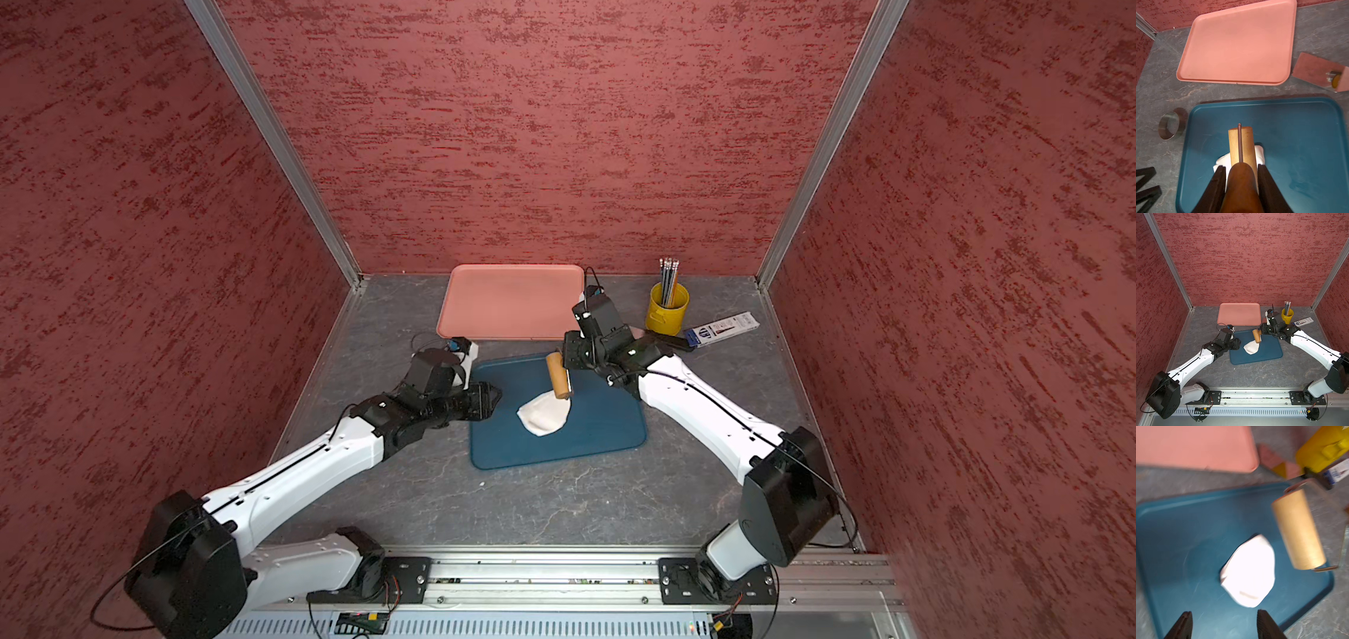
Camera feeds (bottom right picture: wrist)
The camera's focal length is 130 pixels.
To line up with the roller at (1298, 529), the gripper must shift right.
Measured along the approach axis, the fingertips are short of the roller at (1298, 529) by 9.0 cm.
